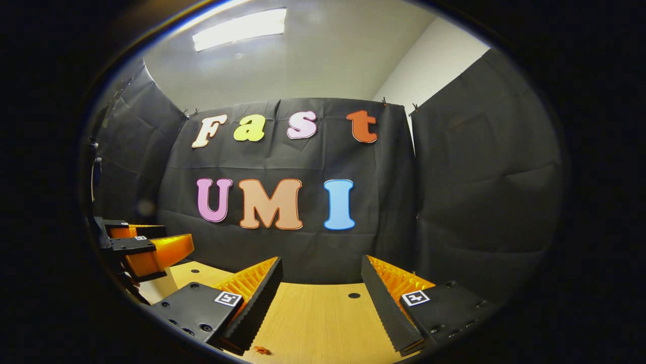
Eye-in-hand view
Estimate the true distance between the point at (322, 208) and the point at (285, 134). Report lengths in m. Looks like 0.602 m.
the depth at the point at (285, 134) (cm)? The point at (285, 134) sits about 102.5 cm away.
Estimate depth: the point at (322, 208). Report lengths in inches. It's 35.2 in away.
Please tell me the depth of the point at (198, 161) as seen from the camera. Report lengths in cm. Roughly 101.9 cm.
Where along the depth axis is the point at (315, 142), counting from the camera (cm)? It's about 98.7 cm away.
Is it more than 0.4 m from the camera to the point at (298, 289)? Yes.
